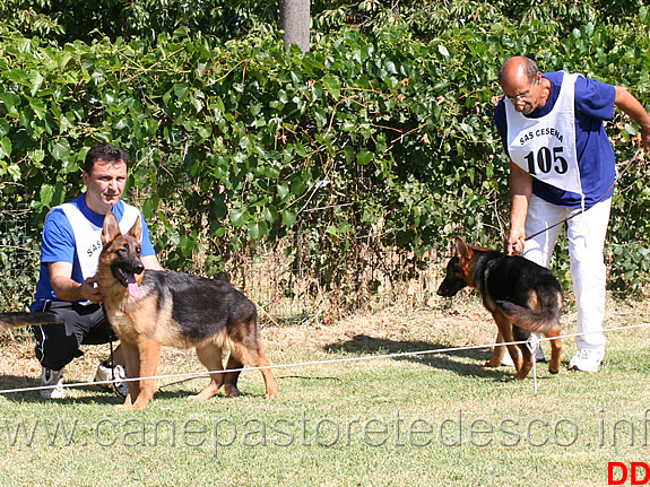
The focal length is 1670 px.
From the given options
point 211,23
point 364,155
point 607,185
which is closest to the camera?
point 607,185

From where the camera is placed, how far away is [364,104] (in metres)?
15.8

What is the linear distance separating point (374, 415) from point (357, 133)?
5.58 m

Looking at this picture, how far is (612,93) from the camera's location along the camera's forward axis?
41.7 feet

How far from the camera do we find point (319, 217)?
16670mm

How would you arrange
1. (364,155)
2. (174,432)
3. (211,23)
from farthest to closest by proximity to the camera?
(211,23)
(364,155)
(174,432)

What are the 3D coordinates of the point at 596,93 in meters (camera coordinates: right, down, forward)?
(2.06, -1.14, 12.65)

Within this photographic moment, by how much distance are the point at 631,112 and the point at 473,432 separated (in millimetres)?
3965

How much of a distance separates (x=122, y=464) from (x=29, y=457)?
653 mm

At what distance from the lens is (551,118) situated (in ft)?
41.9

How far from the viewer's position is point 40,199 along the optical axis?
45.5 ft

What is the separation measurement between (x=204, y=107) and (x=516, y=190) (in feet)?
9.94

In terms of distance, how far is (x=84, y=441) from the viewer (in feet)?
32.4

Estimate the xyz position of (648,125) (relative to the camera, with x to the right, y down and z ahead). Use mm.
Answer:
(2509, -912, 12924)

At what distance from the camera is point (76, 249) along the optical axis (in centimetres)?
1185

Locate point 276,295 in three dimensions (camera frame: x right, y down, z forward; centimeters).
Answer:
(-49, 52, 1667)

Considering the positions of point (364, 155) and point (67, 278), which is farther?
point (364, 155)

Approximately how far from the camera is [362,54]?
15646 millimetres

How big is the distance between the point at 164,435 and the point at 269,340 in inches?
243

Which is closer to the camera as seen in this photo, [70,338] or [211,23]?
[70,338]

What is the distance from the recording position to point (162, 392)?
12.7 m

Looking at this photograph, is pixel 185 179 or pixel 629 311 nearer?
pixel 185 179

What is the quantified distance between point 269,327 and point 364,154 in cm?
208
